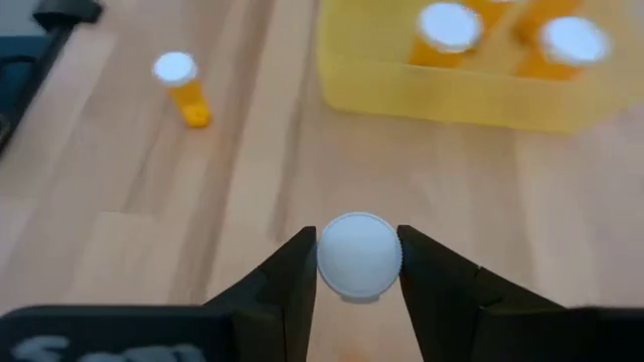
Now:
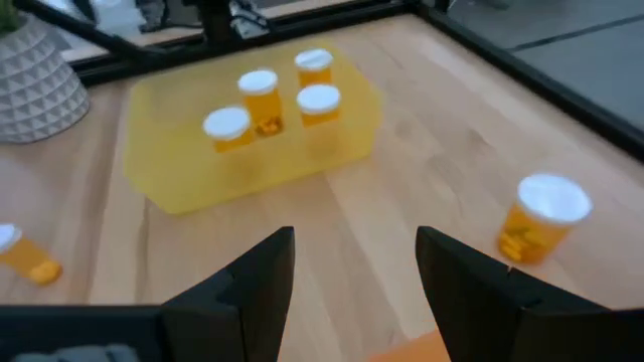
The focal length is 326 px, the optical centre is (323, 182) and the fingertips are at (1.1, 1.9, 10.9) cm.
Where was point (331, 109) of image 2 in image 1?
[577, 62]
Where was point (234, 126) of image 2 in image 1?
[456, 38]
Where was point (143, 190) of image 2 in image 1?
[324, 72]
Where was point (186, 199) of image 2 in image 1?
[358, 98]
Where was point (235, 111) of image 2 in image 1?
[462, 14]
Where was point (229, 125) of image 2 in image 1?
[451, 32]
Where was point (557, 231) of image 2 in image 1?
out of view
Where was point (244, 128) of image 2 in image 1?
[465, 45]
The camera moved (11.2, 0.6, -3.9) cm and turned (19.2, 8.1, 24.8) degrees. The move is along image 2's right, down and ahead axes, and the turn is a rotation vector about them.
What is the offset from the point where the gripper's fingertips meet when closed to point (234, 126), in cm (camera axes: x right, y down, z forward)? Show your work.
Same point in image 1: (456, 38)
Lens distortion: small
Without the rotation = (456, 38) rotated by (-19.2, -8.1, -24.8) degrees = (355, 129)
Disparity in x = 355 - 234 = 121 px
Pixels from centre = 355 - 323 = 32 px
Depth = (focal length * move right - pixels from centre * move ahead) / disparity = (326 * 11.2 - 32 * (-3.9)) / 121 = (3651.2 - (-124.8)) / 121 = 3776 / 121 = 31.2 cm
Right of the camera = (x - centre x) * depth / focal length = (234 - 323) * 31.2 / 326 = -8.5 cm
Down from the camera = (y - centre y) * depth / focal length = (126 - 182) * 31.2 / 326 = -5.4 cm
From the fingertips = (right, down, depth) - fingertips = (-8.5, -5.4, 31.2) - (1.1, 1.9, 10.9) = (-9.6, -7.3, 20.3) cm
Between the fingers? no
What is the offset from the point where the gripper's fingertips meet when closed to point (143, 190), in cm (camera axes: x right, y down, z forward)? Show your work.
Same point in image 1: (324, 72)
Lens distortion: small
Without the rotation = (324, 72) rotated by (-19.2, -8.1, -24.8) degrees = (258, 200)
Disparity in x = 258 - 143 = 115 px
Pixels from centre = 258 - 323 = -65 px
Depth = (focal length * move right - pixels from centre * move ahead) / disparity = (326 * 11.2 - (-65) * (-3.9)) / 115 = (3651.2 - 253.5) / 115 = 3397.7 / 115 = 29.5 cm
Right of the camera ~ -16.4 cm
Down from the camera ~ 0.7 cm
From the fingertips = (right, down, depth) - fingertips = (-16.4, 0.7, 29.5) - (1.1, 1.9, 10.9) = (-17.5, -1.2, 18.6) cm
Between the fingers? no
